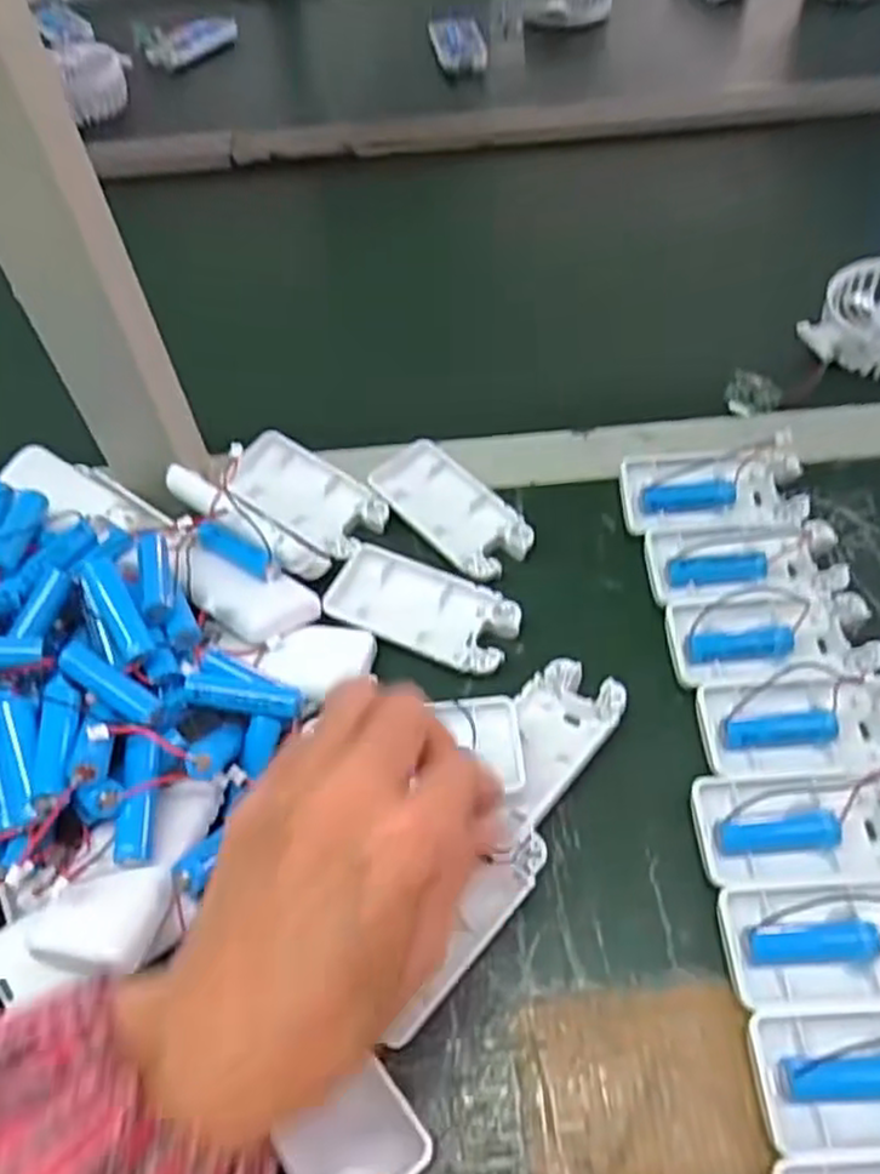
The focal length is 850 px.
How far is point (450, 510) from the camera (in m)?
0.462
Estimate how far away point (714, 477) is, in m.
0.443
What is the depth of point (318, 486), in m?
0.469
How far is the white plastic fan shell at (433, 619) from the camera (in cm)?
43.1
